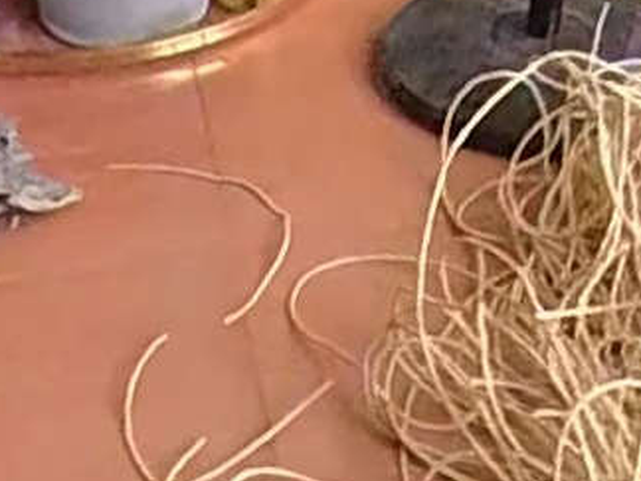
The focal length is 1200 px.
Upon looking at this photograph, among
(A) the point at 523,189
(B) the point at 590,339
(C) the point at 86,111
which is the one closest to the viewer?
(B) the point at 590,339

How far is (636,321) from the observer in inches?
38.03

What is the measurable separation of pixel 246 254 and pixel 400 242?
150mm

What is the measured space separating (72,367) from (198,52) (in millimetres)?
455

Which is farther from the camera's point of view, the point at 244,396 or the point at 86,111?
the point at 86,111

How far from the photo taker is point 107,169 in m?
1.260

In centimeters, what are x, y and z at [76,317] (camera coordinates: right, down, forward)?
(-22.9, 7.2, 111.9)

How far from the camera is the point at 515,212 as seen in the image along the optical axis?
1.146m

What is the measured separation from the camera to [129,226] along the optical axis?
1.205 meters

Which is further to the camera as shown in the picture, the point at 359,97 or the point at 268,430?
the point at 359,97

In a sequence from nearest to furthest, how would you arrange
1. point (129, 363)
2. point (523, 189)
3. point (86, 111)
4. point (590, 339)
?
1. point (590, 339)
2. point (129, 363)
3. point (523, 189)
4. point (86, 111)

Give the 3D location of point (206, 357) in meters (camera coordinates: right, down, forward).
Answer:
(-0.101, 0.104, 1.066)

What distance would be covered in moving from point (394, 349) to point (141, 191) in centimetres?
38.8

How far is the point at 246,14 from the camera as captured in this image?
1.446 metres

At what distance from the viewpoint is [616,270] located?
1.014 m

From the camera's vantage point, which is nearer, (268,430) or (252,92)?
(268,430)

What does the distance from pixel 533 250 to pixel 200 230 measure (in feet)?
1.062

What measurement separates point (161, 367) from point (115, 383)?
0.143 ft

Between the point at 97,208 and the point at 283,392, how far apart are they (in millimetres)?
329

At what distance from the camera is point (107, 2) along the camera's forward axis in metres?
1.376

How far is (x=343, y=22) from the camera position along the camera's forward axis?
1.417m

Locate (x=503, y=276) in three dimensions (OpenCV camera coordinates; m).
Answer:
(0.159, 0.031, 1.052)

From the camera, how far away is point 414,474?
3.147 feet
